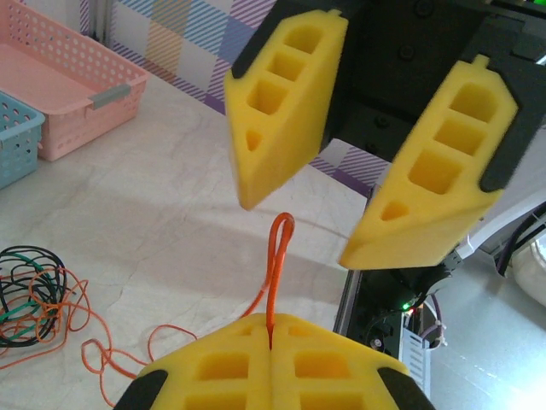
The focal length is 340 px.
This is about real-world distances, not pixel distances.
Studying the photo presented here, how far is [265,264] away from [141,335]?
0.185m

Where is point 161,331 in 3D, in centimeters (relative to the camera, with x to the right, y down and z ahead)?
(-11.0, 13.0, 34.5)

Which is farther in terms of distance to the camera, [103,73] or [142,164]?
[103,73]

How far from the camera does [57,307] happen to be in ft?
0.964

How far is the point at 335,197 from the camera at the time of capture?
647mm

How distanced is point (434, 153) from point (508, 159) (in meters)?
0.017

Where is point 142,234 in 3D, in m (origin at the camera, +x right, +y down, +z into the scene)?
(-0.157, 0.036, 0.420)

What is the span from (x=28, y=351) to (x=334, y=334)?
1.062 feet

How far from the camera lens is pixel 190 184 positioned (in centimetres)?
51.8

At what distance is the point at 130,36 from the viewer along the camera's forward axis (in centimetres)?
77.8

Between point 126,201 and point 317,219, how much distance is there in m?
0.306

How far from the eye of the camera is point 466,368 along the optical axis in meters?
0.462

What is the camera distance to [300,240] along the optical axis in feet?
1.713

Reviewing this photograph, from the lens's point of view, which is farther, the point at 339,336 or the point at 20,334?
the point at 20,334

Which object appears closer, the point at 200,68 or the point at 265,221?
the point at 265,221

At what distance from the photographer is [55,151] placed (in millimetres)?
435

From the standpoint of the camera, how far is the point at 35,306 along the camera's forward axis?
0.314 meters

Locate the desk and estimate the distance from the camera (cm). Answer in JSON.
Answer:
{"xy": [171, 196], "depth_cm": 48.5}
